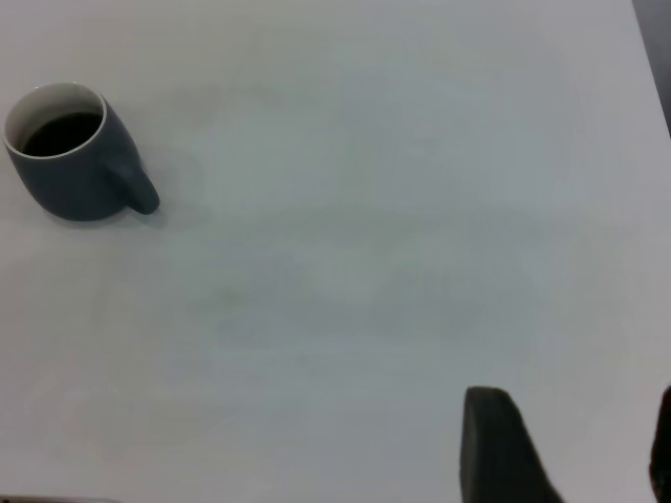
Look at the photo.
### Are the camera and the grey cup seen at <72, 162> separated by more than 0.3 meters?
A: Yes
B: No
A

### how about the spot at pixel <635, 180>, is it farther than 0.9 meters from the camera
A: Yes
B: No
B

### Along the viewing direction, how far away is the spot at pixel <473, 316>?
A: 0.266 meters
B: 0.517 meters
B

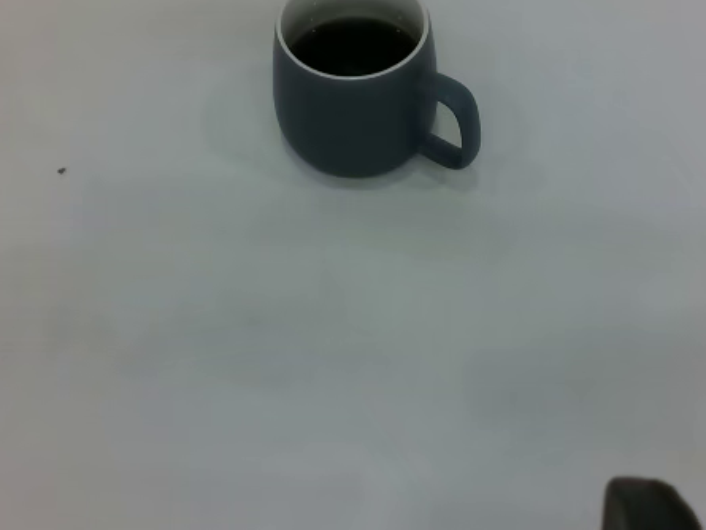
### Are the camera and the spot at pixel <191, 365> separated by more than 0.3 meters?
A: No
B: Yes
B

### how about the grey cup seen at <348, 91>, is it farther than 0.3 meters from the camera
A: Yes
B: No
A

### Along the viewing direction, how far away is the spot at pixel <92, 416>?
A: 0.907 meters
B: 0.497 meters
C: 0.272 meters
B

